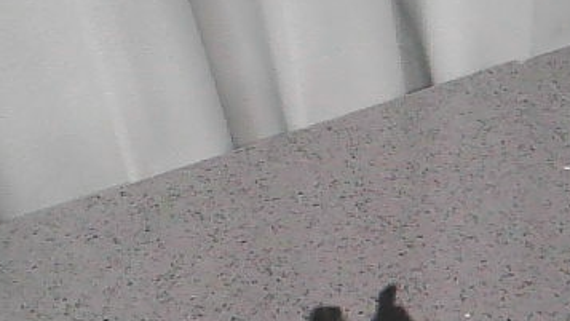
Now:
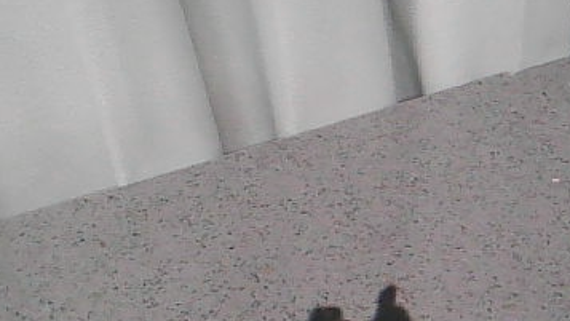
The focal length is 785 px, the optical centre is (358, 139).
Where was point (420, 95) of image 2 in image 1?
[430, 85]
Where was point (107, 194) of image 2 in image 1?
[119, 190]
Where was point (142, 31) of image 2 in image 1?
[150, 26]
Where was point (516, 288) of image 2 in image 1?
[529, 276]
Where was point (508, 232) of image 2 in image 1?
[520, 220]
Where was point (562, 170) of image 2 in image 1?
out of view
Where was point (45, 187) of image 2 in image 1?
[58, 185]
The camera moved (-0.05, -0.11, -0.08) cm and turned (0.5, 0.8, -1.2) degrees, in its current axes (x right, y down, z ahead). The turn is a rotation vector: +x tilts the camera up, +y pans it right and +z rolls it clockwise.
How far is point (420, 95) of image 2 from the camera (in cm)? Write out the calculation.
In image 1: (430, 85)
Lens distortion: small
With the camera's turn undone = (430, 85) rotated by (-0.5, -0.8, 1.2) degrees = (420, 93)
Shift in y = 93 - 95 = -2 px, too small to triangulate
Depth ≈ 59.7 cm
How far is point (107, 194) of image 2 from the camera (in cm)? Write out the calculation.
In image 1: (119, 190)
Lens distortion: small
With the camera's turn undone = (119, 190) rotated by (-0.5, -0.8, 1.2) degrees = (106, 192)
Shift in y = 192 - 194 = -2 px, too small to triangulate
Depth ≈ 50.3 cm
